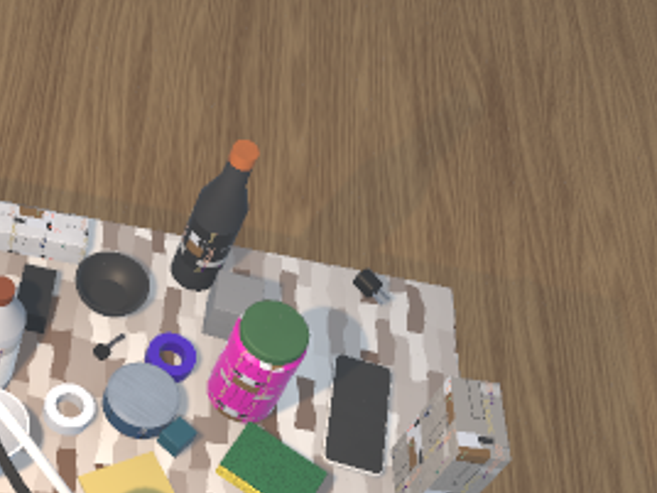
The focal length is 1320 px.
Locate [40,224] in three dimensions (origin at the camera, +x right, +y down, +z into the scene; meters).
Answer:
(-0.341, -0.027, 1.542)

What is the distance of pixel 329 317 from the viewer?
5.423ft

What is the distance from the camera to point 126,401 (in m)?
1.441

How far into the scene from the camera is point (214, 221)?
150.6cm

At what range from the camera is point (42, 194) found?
2448 millimetres

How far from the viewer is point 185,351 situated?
152.6cm

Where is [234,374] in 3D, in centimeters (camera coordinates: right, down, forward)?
(-10.4, 14.1, 145.1)

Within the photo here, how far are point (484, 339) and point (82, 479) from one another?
1.324 metres

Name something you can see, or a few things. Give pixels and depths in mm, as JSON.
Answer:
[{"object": "phone", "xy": [356, 415], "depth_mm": 1567}, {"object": "box", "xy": [449, 452], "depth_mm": 1402}]

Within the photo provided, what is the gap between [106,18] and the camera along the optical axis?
278.1 cm

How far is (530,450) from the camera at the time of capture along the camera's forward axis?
2.471m

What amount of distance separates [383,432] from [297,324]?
205 mm

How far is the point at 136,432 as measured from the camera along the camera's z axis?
1.442 meters
